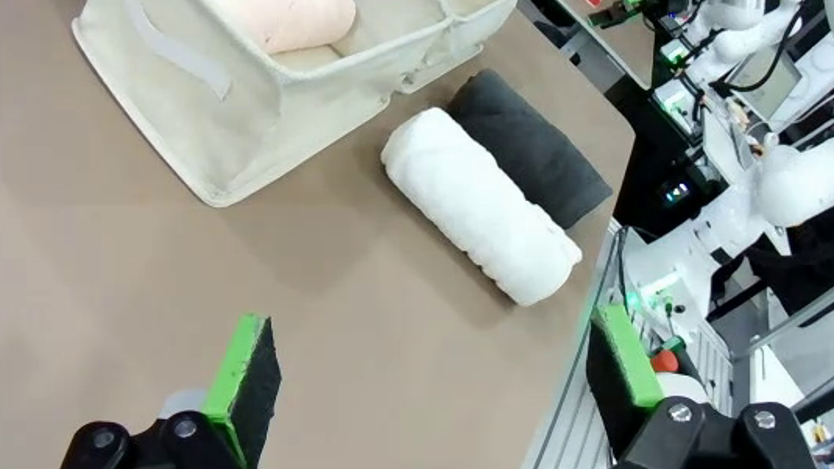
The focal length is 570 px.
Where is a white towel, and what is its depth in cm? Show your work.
Location: (448, 175)
Edge pixels: (399, 126), (558, 285)
Span in pixels = √((558 - 399)² + (285 - 126)²) = 225 px
True span ≈ 20.6 cm
Distance from the camera = focal length × true span / span in pixels = 570 × 20.6 / 225 = 52.2 cm
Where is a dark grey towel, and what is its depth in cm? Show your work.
Location: (552, 173)
Edge pixels: (467, 81), (587, 211)
Span in pixels = √((587 - 467)² + (211 - 81)²) = 177 px
True span ≈ 20.5 cm
Distance from the camera = focal length × true span / span in pixels = 570 × 20.5 / 177 = 66.0 cm
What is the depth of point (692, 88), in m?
1.90
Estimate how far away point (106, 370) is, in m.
0.28
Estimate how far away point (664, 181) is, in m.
2.44
